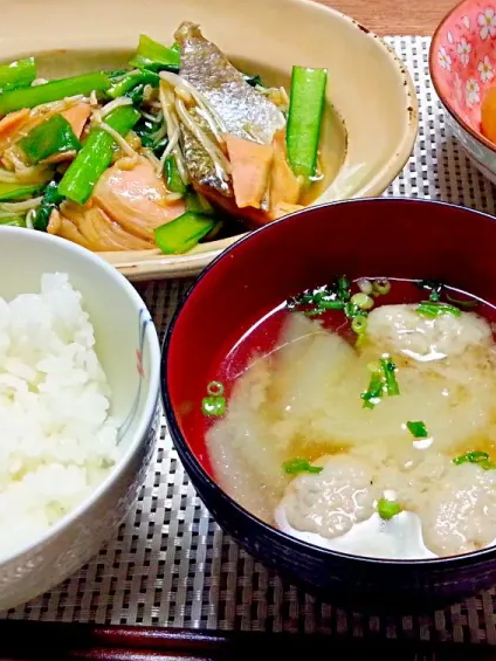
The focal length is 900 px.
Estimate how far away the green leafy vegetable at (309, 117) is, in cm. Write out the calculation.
Edge pixels: (310, 67), (300, 178)
Physical span ≈ 4.6 cm
Span in the image = √((310 − 300)² + (178 − 67)²) = 111 px
Depth = focal length × physical span / span in the image = 900 × 4.6 / 111 = 37.3 cm
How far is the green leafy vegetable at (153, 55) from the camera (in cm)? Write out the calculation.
Edge pixels: (136, 49), (179, 64)
Physical span ≈ 2.0 cm
Span in the image = √((179 − 136)² + (64 − 49)²) = 46 px
Depth = focal length × physical span / span in the image = 900 × 2.0 / 46 = 39.1 cm
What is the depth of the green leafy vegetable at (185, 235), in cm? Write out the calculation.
Edge pixels: (157, 247), (213, 217)
Physical span ≈ 2.4 cm
Span in the image = √((213 − 157)² + (247 − 217)²) = 64 px
Depth = focal length × physical span / span in the image = 900 × 2.4 / 64 = 33.8 cm
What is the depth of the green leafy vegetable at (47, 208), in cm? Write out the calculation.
Edge pixels: (59, 183), (36, 229)
Physical span ≈ 2.0 cm
Span in the image = √((59 − 36)² + (229 − 183)²) = 51 px
Depth = focal length × physical span / span in the image = 900 × 2.0 / 51 = 35.3 cm
